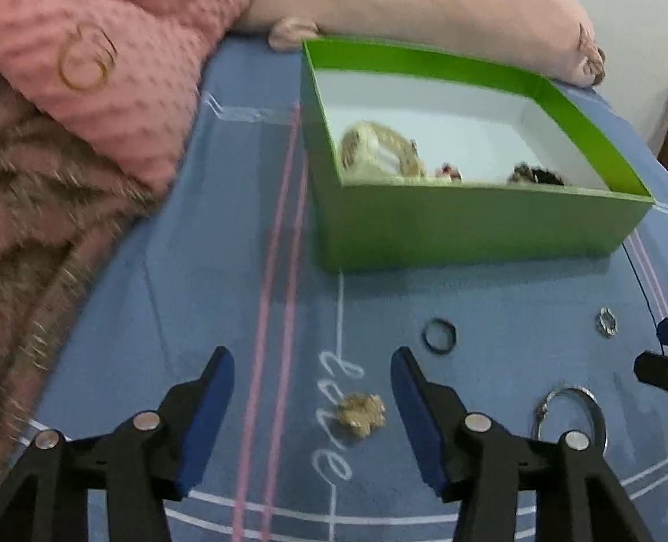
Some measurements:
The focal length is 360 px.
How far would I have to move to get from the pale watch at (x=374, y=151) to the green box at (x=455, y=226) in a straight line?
Around 7.8 centimetres.
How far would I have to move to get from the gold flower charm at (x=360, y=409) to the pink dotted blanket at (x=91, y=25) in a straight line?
Around 28.6 centimetres.
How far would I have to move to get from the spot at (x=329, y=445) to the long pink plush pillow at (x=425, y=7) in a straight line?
Around 51.7 centimetres.
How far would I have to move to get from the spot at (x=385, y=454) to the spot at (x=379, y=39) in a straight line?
Around 50.3 centimetres.
